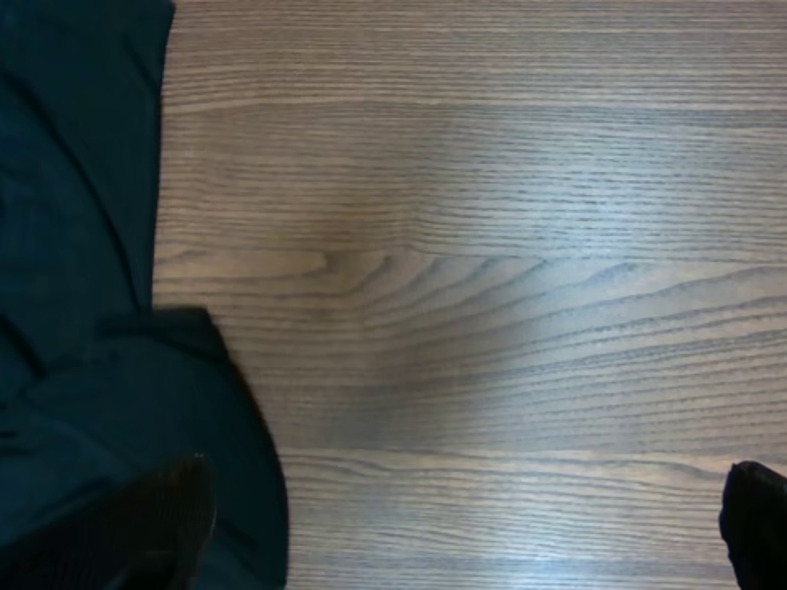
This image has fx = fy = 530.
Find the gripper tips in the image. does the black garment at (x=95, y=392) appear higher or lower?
higher

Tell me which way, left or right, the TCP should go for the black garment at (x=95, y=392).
left

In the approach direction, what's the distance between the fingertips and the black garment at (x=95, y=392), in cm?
18.7 cm

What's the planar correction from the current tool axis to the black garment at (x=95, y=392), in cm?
left 22.4 cm and down 11.9 cm

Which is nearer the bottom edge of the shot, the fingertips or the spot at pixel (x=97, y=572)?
the spot at pixel (x=97, y=572)

